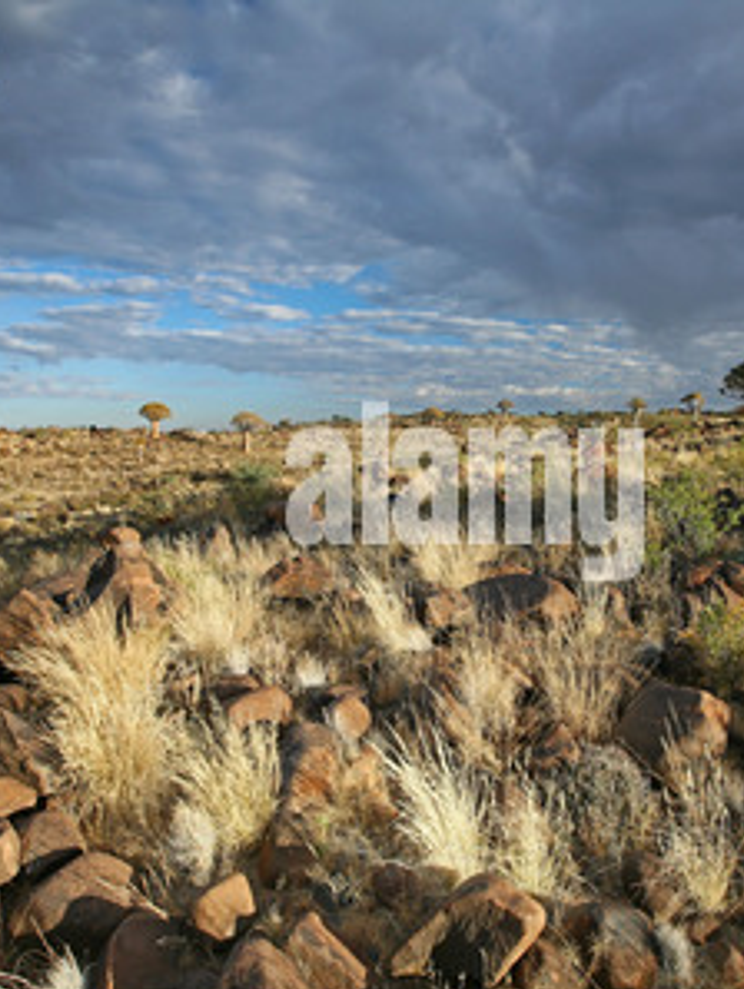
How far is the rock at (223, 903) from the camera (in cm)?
267.2
